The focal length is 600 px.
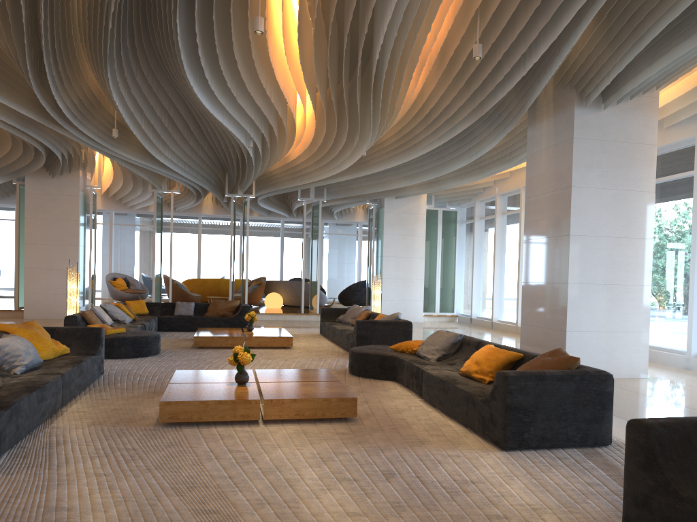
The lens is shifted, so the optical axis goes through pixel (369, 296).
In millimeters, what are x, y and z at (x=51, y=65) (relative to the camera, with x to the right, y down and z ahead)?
(-3936, -2854, 7471)

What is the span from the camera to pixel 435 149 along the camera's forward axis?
12.2 meters

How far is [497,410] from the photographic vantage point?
14.6ft

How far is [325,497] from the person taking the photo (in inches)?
133

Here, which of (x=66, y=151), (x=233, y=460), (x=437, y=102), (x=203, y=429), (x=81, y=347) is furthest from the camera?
(x=66, y=151)

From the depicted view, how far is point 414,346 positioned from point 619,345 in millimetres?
2812

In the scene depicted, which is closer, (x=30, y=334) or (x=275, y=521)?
(x=275, y=521)

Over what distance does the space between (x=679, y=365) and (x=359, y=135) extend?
6.73 metres

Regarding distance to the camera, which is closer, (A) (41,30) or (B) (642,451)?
(B) (642,451)

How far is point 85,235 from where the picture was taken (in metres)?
16.0

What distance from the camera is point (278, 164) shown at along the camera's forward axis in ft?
49.0

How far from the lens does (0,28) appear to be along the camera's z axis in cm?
662

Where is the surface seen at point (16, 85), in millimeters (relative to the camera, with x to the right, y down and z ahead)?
(-4873, -2903, 8340)

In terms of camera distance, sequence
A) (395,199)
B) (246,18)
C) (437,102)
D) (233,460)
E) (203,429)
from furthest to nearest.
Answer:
(395,199)
(437,102)
(246,18)
(203,429)
(233,460)

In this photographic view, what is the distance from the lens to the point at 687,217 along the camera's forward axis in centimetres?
942

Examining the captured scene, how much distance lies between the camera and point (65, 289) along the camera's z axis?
15.2m

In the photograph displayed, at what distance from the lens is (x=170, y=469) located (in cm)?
379

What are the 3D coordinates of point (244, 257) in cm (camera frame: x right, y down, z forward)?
(-352, -109, 1706)

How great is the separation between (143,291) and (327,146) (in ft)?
37.2

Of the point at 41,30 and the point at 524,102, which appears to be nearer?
the point at 41,30

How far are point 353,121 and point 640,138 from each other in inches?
198

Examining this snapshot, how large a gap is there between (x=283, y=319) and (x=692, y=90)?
11.4 metres

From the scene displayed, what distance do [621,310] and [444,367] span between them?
3.02 m
